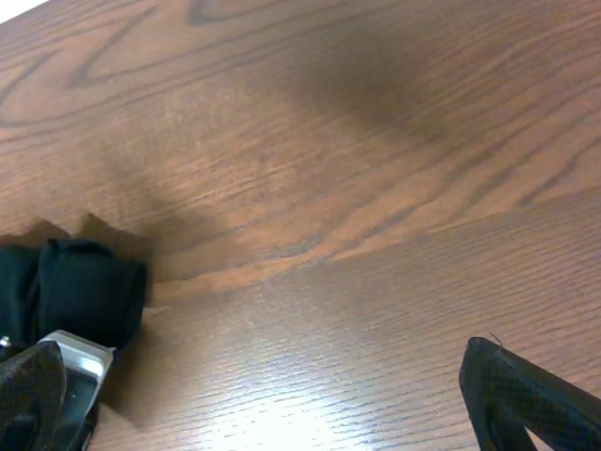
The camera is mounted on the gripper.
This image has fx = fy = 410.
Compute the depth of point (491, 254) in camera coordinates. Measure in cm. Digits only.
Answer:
31
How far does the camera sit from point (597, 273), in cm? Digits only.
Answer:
30
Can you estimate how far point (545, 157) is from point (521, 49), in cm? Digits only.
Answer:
9
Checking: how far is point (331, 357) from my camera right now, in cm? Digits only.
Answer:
32
